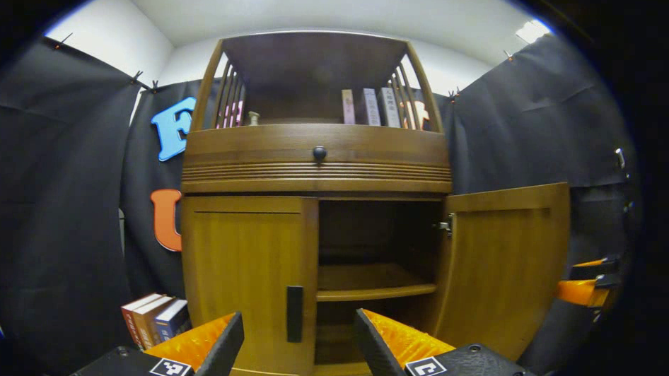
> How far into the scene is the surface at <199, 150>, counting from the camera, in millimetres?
384 millimetres from the camera.
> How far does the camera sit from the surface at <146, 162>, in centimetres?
Roughly 74.0 centimetres from the viewpoint.
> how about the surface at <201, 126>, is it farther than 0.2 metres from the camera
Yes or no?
Yes
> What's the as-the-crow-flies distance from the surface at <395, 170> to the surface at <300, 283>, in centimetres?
It's about 29.6 centimetres.
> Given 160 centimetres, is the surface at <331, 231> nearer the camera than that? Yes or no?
Yes
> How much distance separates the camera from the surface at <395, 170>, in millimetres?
Roughly 421 millimetres from the viewpoint.
